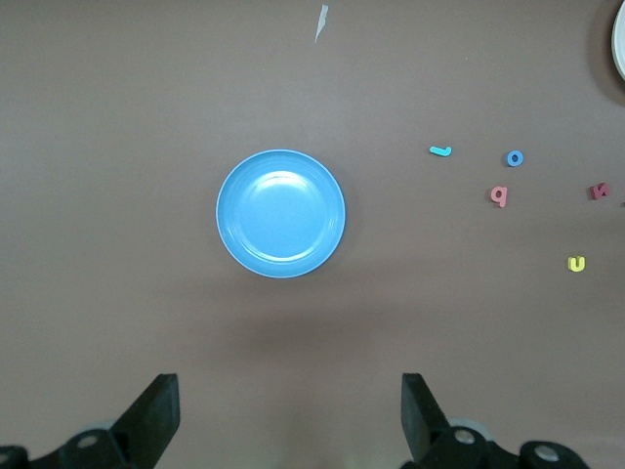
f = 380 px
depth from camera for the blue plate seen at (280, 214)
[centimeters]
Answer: 59.8 centimeters.
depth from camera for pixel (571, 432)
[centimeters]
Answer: 67.5 centimeters.
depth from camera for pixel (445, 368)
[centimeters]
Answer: 65.1 centimeters.
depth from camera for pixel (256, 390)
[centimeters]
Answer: 64.7 centimeters.
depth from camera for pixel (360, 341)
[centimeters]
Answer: 63.9 centimeters.
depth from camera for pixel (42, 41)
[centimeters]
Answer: 55.6 centimeters.
